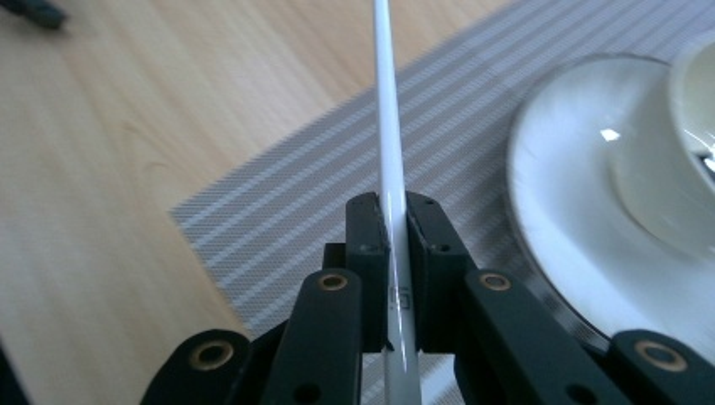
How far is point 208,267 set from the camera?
0.192m

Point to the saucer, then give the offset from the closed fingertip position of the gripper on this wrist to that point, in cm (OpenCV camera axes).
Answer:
(575, 193), offset (12.4, -1.2, 10.9)

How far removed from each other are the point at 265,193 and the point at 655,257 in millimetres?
230

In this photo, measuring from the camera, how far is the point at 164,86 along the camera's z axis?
22.3 cm

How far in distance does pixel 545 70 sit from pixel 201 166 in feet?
0.781

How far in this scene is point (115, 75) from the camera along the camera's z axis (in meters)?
0.222

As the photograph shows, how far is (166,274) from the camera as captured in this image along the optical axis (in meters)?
0.189

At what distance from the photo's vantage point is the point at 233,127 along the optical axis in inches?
8.61

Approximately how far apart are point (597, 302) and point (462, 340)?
0.168 m

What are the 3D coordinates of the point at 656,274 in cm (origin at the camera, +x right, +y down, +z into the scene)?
(17.4, 4.2, 21.0)

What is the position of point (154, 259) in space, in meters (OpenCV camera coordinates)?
(-0.106, 0.030, 0.191)

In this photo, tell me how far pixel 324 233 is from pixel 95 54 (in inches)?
7.14

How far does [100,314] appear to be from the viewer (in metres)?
0.180

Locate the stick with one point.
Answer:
(385, 102)

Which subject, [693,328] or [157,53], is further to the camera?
[157,53]

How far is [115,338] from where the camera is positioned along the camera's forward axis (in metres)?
0.177

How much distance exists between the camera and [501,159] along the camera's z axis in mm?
231

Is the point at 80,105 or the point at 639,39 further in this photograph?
the point at 639,39
